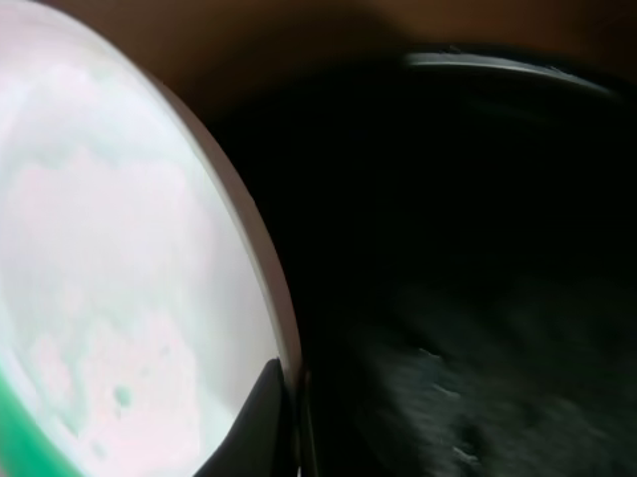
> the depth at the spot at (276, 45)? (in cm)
23.6
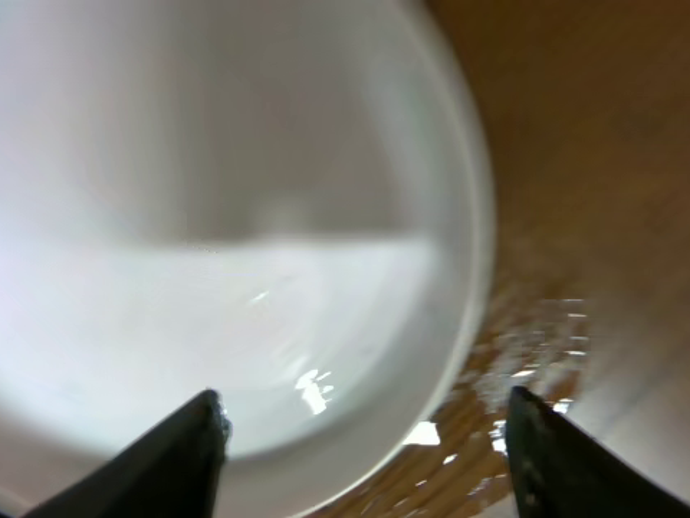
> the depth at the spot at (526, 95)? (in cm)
13.5
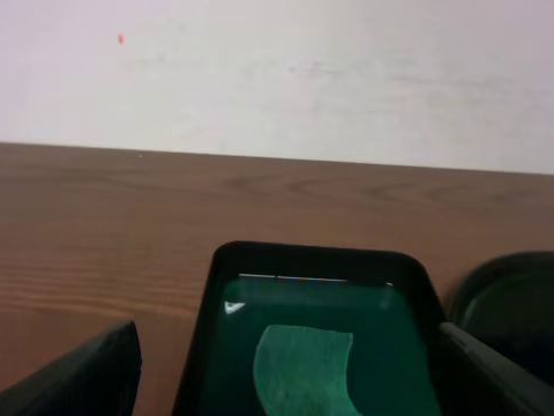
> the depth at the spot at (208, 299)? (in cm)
30.6
